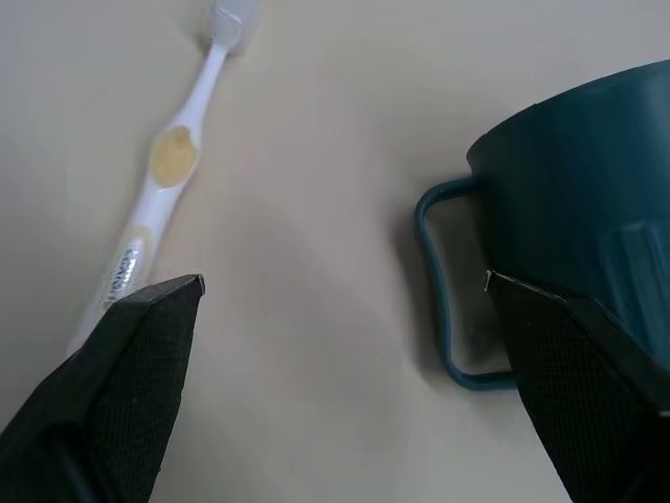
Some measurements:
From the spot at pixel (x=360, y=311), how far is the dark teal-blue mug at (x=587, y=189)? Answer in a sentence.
A string stretched from the spot at pixel (x=360, y=311) to the dark teal-blue mug at (x=587, y=189) would measure 3.4 inches.
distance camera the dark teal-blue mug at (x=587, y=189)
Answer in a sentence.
Seen from the camera, the dark teal-blue mug at (x=587, y=189) lies at a depth of 4.5 inches.
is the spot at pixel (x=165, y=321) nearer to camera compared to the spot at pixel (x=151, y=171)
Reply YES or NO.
YES
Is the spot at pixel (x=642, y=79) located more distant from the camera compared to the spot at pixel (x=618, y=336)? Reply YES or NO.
YES
